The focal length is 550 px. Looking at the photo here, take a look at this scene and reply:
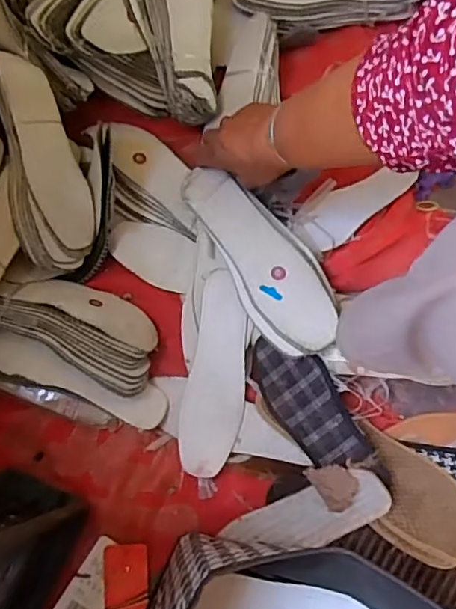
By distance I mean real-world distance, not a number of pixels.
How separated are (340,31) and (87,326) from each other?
1.700 ft

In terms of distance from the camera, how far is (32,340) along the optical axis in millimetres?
587

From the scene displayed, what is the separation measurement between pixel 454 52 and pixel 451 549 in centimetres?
46.9

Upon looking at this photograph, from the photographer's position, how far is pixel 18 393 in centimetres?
59.5

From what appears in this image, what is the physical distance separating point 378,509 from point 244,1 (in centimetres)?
64.0

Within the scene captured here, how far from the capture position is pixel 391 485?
56.5 cm

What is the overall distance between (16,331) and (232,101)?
38.1 cm

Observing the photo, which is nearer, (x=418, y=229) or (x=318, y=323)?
(x=318, y=323)

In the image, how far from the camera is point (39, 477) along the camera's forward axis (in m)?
0.598

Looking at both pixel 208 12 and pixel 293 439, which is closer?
pixel 293 439

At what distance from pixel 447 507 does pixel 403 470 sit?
0.056 metres

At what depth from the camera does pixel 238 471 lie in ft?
1.951

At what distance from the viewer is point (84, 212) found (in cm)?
64.6

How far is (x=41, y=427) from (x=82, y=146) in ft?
1.095

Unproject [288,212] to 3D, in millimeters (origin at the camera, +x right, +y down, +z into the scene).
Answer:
(73, -110, 662)

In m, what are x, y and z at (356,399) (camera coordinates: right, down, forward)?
(0.139, 0.103, 0.596)

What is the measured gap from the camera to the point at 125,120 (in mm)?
705

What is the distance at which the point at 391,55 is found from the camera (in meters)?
0.347

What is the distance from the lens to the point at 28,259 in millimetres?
620

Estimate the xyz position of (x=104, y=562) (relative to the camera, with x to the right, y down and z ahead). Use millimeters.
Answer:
(-129, 268, 576)
